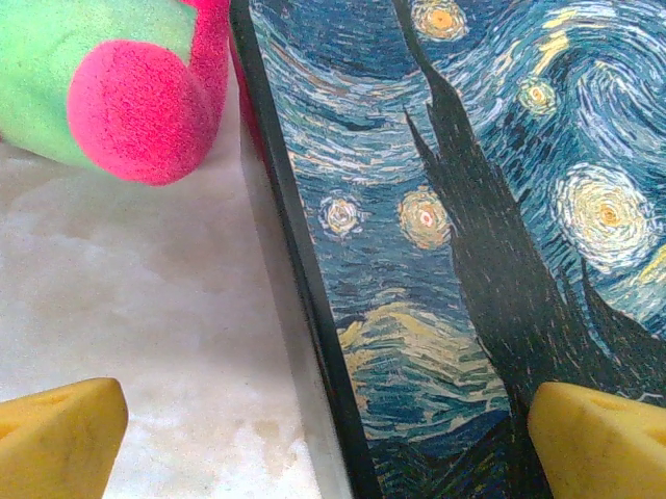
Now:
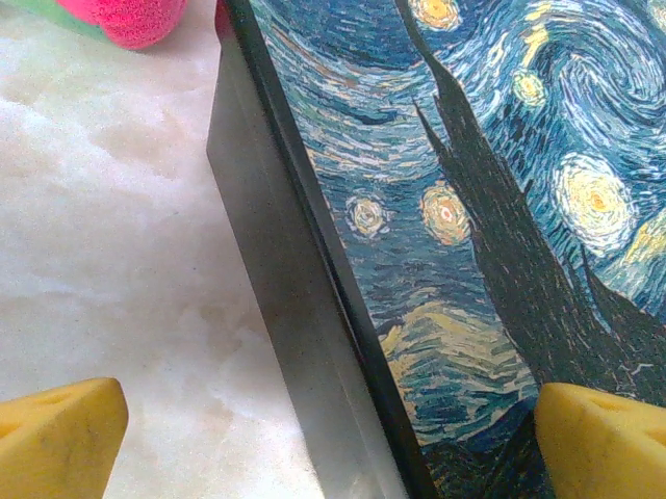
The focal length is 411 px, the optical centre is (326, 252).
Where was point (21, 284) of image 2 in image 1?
hidden
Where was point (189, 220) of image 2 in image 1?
[240, 336]
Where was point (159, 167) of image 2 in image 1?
[208, 285]
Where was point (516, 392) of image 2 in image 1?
moved
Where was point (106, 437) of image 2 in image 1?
on the gripper
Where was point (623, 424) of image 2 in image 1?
on the gripper
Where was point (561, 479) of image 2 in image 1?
on the gripper
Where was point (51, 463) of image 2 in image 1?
on the gripper
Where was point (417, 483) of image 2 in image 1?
on the gripper
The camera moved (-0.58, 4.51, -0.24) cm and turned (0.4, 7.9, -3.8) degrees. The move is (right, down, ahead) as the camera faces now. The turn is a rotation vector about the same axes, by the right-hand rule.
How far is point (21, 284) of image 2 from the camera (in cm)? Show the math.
Same point in image 1: hidden, so can't triangulate
Estimated depth ~ 13.9 cm
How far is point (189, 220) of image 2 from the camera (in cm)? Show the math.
Same point in image 1: (240, 336)
Lens distortion: small
Without the rotation = (240, 336) rotated by (-0.4, -7.9, 3.8) degrees = (173, 334)
Parallax in y = 334 - 220 = 114 px
Pixels from centre = 334 - 252 = 82 px
Depth = (focal length * move down - pixels from centre * move ahead) / parallax = (411 * 4.51 - 82 * (-0.24)) / 114 = (1853.61 - (-19.68)) / 114 = 1873.29 / 114 = 16.4 cm
